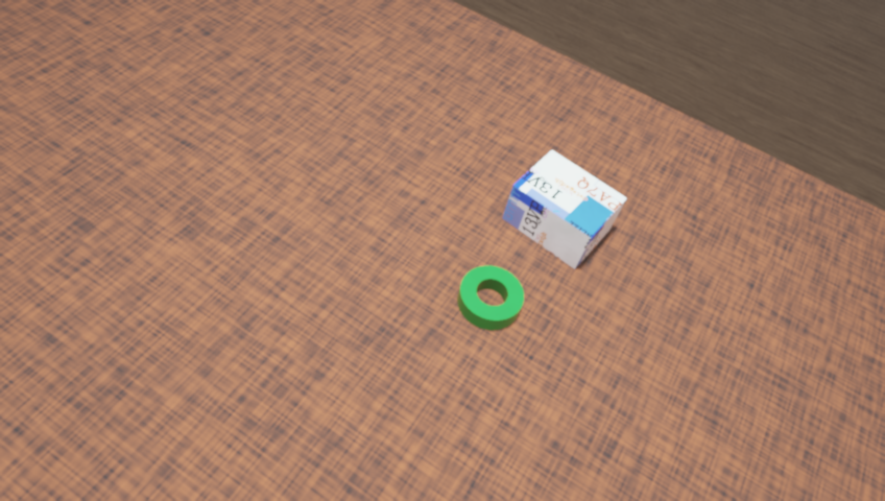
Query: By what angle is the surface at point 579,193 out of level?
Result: 0 deg.
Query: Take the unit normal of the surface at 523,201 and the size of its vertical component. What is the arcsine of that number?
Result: 0 deg.
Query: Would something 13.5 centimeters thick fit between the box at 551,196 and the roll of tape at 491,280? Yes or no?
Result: No.
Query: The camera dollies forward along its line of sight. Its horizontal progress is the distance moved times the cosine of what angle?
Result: 53 deg.
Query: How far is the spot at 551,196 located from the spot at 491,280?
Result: 11.1 centimeters.
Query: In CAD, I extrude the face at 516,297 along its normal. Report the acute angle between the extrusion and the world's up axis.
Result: 0 deg.
